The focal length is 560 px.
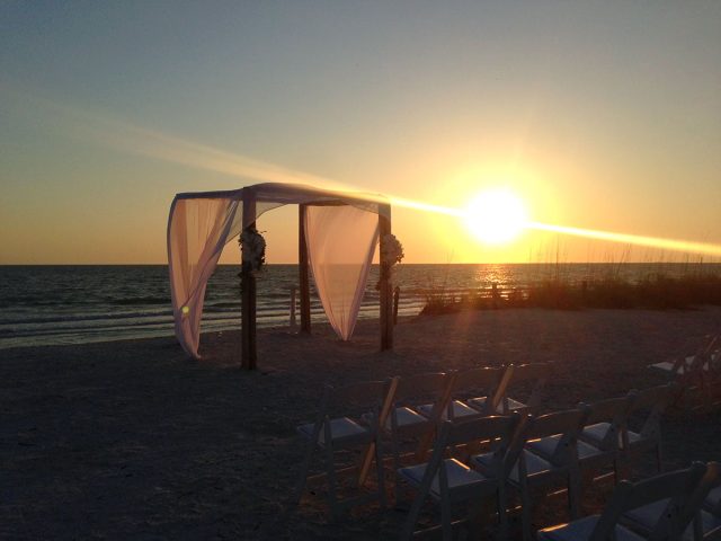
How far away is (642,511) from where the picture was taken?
2.37m

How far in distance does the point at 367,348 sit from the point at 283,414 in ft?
14.7

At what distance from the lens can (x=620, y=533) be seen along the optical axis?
2248mm

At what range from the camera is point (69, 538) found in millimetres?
3084

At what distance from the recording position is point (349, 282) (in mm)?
10391

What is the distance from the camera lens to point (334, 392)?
326 cm

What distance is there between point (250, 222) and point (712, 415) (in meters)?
5.95

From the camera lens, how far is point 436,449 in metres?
2.57

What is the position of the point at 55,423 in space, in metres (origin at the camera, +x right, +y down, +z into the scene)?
(-2.91, 1.46, 5.37)

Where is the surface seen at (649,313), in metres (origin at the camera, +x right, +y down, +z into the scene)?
(8.10, 1.22, 15.76)

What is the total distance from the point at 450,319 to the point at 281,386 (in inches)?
336

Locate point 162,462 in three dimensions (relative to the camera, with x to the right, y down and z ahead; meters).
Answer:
(-1.51, 1.46, 4.28)

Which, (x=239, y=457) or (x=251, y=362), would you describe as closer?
(x=239, y=457)

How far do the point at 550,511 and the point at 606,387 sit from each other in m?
3.92

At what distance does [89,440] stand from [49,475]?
33.7 inches

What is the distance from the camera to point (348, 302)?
10477mm

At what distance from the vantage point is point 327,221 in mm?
10398

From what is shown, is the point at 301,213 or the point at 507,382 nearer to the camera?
the point at 507,382

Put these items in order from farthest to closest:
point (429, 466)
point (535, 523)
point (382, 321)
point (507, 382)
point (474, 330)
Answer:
point (474, 330)
point (382, 321)
point (507, 382)
point (535, 523)
point (429, 466)

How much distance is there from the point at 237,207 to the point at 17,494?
16.3 ft

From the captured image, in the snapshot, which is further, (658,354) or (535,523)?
(658,354)

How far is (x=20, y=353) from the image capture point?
9797 mm

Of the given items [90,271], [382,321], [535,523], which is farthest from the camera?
[90,271]
